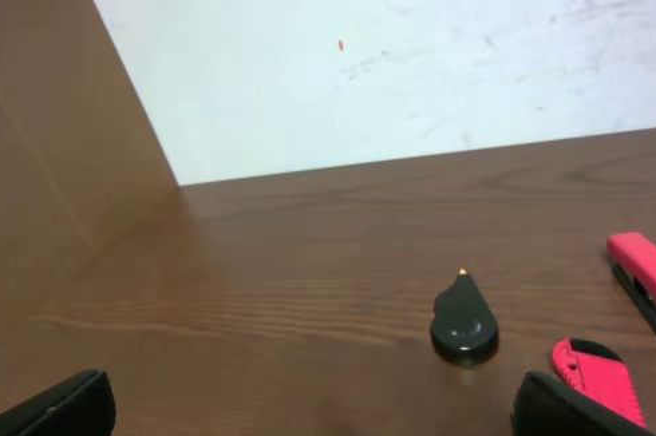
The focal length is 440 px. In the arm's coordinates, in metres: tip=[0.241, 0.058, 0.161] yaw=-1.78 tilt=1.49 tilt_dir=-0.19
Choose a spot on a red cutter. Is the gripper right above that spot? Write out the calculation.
Red cutter: pixel (591, 368)
Going straight down, the gripper lands: below the picture
Error right in the picture ≈ 0.133 m
Error up in the picture ≈ 0.117 m
Picture right, in the arm's axes = (cos(yaw), sin(yaw)) = (cos(-1.78), sin(-1.78)) = (-0.208, -0.978)
Picture up, in the arm's axes = (-sin(yaw), cos(yaw)) = (0.978, -0.208)
Move = error right × picture right + error up × picture up = 0.133 × (-0.208, -0.978) + 0.117 × (0.978, -0.208) = (0.087, -0.154) m
Target = tip + move = (0.241, 0.058) + (0.087, -0.154) = (0.328, -0.096) m
Distance to move = √(0.087² + (-0.154)²) = 0.177 m
Lined up (within 0.02 m)? 0.177 ≥ 0.02, so no
